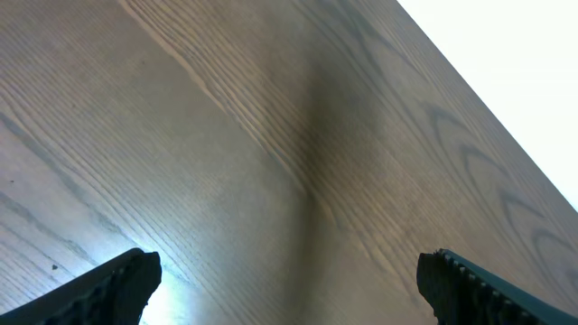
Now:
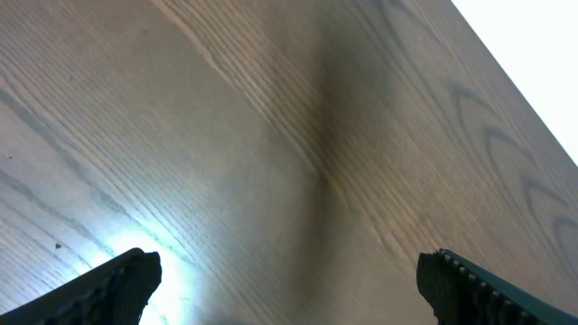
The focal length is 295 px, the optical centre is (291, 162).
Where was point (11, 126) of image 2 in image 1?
[14, 152]
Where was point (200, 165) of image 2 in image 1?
[195, 186]
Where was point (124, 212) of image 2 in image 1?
[120, 232]
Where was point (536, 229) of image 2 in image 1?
[516, 241]
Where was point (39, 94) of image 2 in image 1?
[42, 121]
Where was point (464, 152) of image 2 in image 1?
[444, 169]
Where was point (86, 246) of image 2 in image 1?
[82, 266]
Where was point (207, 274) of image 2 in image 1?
[201, 292]
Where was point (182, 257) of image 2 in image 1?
[177, 276]
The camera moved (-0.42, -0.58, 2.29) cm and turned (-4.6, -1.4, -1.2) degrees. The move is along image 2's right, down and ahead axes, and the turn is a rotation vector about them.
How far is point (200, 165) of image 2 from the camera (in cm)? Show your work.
In image 1: (195, 186)
Lens distortion: small
With the camera's turn undone = (195, 186) rotated by (4.6, 1.4, 1.2) degrees = (203, 160)
Parallax in y = 160 − 165 = -5 px, too small to triangulate
Estimated depth ≈ 35.6 cm
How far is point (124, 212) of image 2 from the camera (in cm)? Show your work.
In image 1: (120, 232)
Lens distortion: small
With the camera's turn undone = (120, 232) rotated by (4.6, 1.4, 1.2) degrees = (131, 203)
Parallax in y = 203 − 212 = -9 px, too small to triangulate
Estimated depth ≈ 33.4 cm
